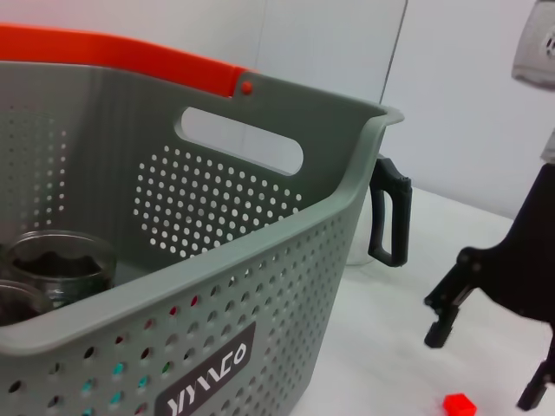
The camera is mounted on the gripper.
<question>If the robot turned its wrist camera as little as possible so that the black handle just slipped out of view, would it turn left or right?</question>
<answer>left</answer>
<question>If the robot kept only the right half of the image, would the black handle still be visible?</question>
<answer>yes</answer>
